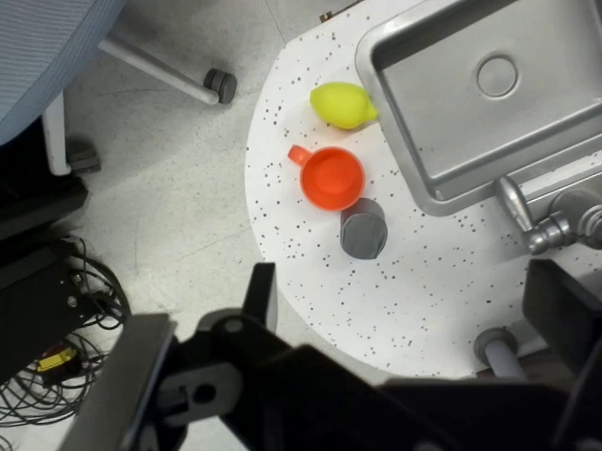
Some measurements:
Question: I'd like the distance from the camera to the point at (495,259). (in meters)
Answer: It's roughly 0.441 meters from the lens.

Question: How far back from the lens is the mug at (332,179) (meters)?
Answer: Close to 0.430 meters.

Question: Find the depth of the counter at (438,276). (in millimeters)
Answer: The depth is 455 millimeters.

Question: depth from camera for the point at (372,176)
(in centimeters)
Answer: It's roughly 44.0 centimeters from the lens.

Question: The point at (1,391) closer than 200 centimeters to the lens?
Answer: Yes

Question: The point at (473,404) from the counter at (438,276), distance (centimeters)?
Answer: About 38.0 centimeters, straight-line.

